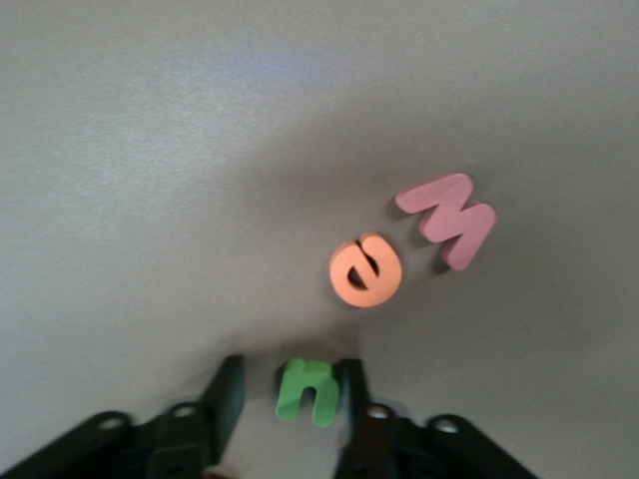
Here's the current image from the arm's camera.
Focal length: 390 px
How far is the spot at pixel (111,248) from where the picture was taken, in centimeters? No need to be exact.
~15 centimeters

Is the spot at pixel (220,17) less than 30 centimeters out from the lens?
Yes

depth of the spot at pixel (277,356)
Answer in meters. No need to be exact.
~0.15 meters

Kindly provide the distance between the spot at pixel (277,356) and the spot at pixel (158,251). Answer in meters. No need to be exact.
~0.06 meters

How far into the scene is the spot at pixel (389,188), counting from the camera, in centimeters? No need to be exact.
~14 centimeters

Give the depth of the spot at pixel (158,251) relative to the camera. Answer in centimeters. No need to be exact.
~15 centimeters

